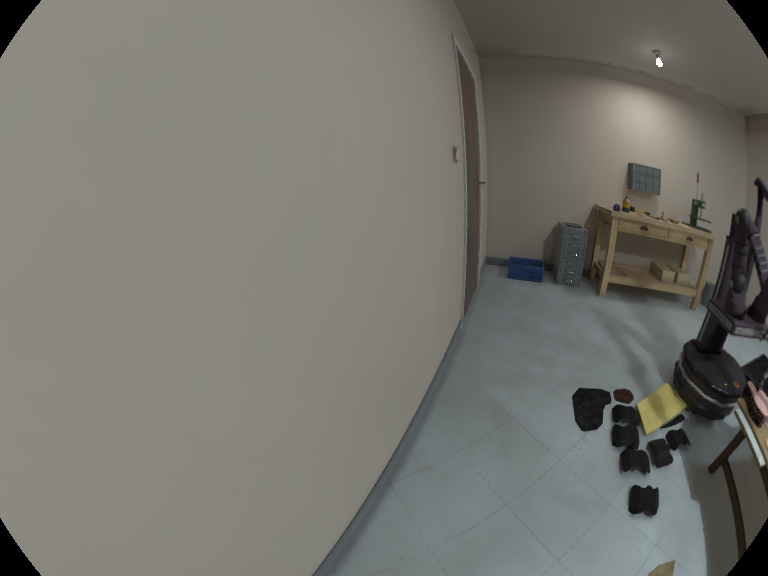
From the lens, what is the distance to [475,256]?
2.262 metres

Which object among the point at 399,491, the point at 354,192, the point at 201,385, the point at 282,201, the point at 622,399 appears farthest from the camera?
the point at 622,399

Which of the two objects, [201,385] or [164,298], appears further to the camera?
[201,385]

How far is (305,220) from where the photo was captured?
1.307 feet

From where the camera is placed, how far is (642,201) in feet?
6.404

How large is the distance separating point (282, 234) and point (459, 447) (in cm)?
113.9

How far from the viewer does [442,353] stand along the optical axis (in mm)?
1459

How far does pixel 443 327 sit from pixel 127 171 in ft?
4.537

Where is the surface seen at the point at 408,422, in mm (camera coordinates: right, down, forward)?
(105, 578, 1058)

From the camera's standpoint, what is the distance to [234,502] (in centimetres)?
28.5

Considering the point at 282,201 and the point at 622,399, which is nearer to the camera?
the point at 282,201

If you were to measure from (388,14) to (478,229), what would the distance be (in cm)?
201.5

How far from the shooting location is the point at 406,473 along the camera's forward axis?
0.935 m

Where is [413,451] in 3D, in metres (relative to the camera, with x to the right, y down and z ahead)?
(0.130, 0.723, 1.038)

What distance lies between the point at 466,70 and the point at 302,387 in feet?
7.424

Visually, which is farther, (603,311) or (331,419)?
(603,311)

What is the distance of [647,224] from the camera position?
64.94 inches

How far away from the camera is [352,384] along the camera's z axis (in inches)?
23.30

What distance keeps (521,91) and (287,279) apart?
3.268 metres

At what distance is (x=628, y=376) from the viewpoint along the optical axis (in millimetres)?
1154

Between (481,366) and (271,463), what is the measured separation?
4.625 feet

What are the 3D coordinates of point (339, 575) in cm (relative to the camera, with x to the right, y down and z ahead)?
(-15.0, 96.6, 52.5)

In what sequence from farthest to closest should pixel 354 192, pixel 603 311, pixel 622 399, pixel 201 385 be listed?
pixel 603 311 → pixel 622 399 → pixel 354 192 → pixel 201 385
